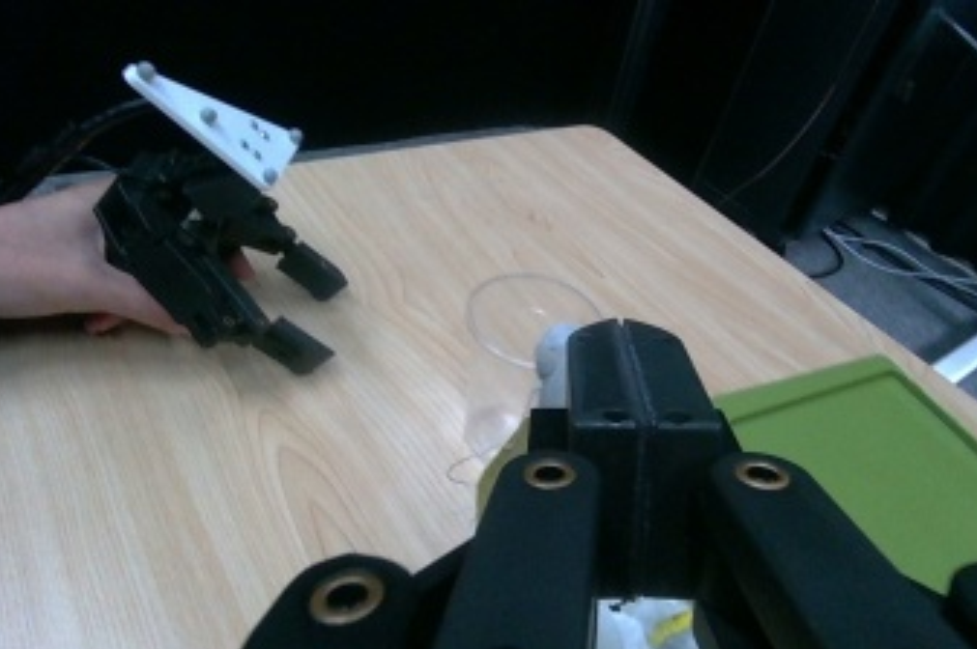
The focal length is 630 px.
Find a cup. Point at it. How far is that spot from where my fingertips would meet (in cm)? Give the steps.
Where the fingertips would meet: pixel (605, 383), depth ≈ 11.2 cm
Cup: pixel (529, 308), depth ≈ 35.0 cm
Forward = object depth - fingertip depth = 35.0 - 11.2 = 23.8 cm
Right of the fingertips ≈ -2.3 cm
Down from the fingertips ≈ -2.8 cm
Straight-line distance = √(forward² + right² + down²) = √(23.8² + (-2.3)² + (-2.8)²) = 24.1 cm
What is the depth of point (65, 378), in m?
0.34
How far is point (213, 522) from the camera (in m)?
0.30
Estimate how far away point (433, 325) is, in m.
0.43
